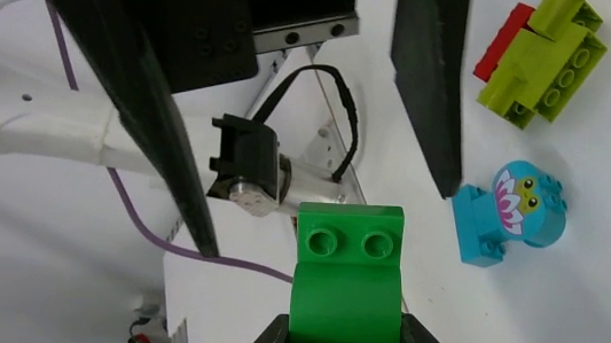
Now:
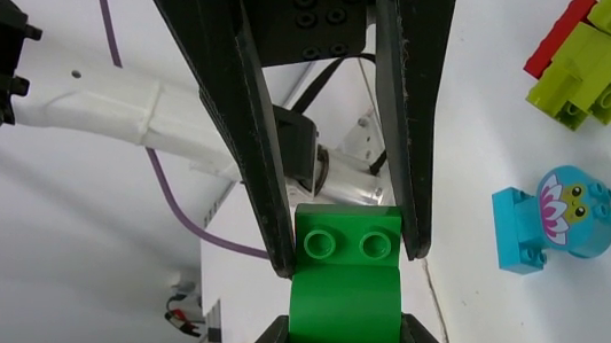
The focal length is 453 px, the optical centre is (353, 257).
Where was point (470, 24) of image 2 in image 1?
hidden
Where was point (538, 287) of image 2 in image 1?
[499, 278]
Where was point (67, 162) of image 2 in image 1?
[19, 185]
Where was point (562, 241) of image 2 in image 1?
[518, 231]
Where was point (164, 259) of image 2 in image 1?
[126, 282]
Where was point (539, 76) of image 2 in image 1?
[487, 79]
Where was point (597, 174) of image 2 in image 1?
[546, 168]
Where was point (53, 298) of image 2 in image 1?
[6, 330]
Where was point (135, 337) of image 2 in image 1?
out of view
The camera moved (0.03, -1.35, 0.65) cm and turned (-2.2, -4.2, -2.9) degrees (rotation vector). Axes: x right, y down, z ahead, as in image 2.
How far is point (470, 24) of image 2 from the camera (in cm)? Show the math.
In image 1: hidden, so can't triangulate
Depth ≈ 46.7 cm
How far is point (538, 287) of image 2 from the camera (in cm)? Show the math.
In image 1: (499, 278)
Lens distortion: small
Corrected for the turn = (499, 278) rotated by (2.2, 4.2, 2.9) degrees = (536, 269)
Disparity in y = 269 − 287 = -18 px
Pixels from centre = 269 − 257 = 12 px
Depth = (focal length × move down − pixels from centre × move ahead) / disparity = (453 × (-1.35) − 12 × 0.65) / (-18) = (-611.55 − 7.8) / (-18) = -619.35 / (-18) = 34.4 cm
